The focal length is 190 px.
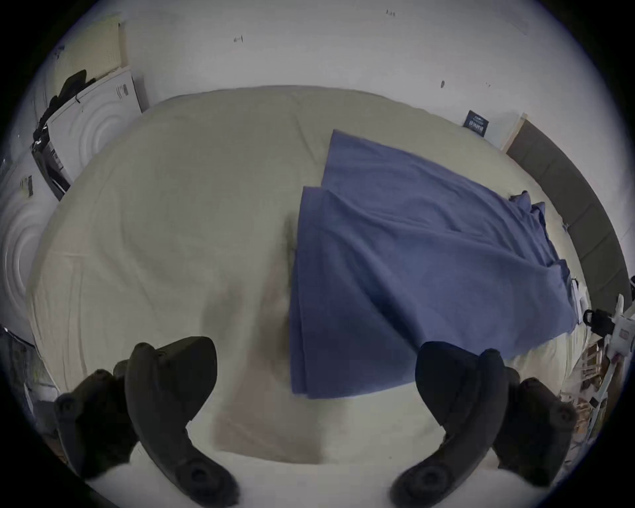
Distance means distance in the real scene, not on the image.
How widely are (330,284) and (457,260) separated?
161 mm

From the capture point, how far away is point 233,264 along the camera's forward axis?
151 millimetres

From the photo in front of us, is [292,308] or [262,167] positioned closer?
[292,308]

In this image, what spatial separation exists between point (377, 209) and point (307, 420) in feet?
0.662

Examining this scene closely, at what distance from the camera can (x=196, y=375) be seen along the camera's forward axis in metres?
0.060

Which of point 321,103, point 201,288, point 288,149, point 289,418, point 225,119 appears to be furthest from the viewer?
point 321,103

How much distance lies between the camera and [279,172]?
0.215 meters

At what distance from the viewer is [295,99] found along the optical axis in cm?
41.0

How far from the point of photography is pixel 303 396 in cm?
10.7

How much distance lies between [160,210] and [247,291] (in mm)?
165

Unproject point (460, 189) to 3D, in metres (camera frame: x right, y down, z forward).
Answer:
(0.231, -0.106, 0.234)

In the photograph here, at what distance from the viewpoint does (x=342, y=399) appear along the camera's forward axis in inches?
4.19

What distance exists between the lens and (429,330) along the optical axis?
0.462 feet

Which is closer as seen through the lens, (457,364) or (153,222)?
(457,364)

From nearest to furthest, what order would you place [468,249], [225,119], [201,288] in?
[201,288], [468,249], [225,119]

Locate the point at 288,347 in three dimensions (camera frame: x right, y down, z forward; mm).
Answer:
(-21, 66, 123)

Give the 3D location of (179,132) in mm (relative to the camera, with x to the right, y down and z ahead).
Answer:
(-313, -276, 286)

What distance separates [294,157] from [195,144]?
19.8cm

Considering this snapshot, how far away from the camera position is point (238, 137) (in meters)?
0.261

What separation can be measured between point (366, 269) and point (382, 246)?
0.034 meters

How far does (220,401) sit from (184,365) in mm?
78

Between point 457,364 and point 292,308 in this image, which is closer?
point 457,364

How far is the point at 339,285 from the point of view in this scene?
145mm
